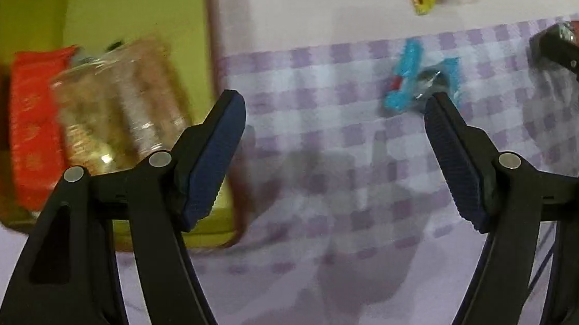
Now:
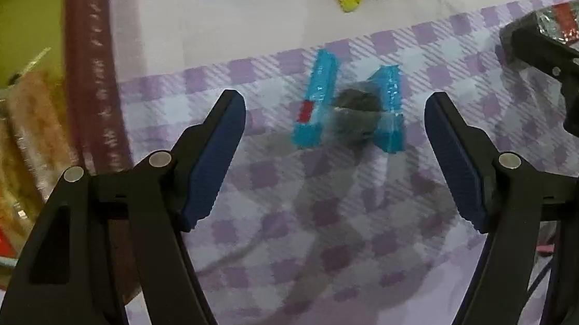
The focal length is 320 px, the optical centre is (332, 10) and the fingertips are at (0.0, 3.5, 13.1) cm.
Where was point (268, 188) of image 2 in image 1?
[357, 146]
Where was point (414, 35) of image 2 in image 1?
[468, 37]
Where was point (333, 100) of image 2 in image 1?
[416, 76]
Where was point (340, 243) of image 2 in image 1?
[407, 196]
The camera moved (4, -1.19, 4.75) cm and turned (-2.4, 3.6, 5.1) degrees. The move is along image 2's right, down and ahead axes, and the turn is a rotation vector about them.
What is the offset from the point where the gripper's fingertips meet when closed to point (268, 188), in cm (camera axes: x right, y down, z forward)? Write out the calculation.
Same point in image 1: (357, 146)
Lens distortion: too large to triangulate
Depth ≈ 13.3 cm
Right of the camera ≈ -3.0 cm
Down from the camera ≈ 8.5 cm
Offset = (right, down, depth) - fingertips = (-3.0, 8.5, 13.3) - (0.0, 3.5, 13.1) = (-3.0, 5.0, 0.2) cm
If I closed now, would that point be between the fingertips? no
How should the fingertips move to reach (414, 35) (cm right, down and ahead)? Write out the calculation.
Same point in image 1: (468, 37)
Lens distortion: too large to triangulate
Depth ≈ 17.4 cm
Right of the camera = (x - centre x) * depth / focal length = (414 - 332) * 17.4 / 320 = 4.5 cm
Down from the camera = (y - centre y) * depth / focal length = (35 - 10) * 17.4 / 320 = 1.4 cm
Offset = (right, down, depth) - fingertips = (4.5, 1.4, 17.4) - (0.0, 3.5, 13.1) = (4.5, -2.1, 4.3) cm
If I closed now, would that point be between the fingertips? no
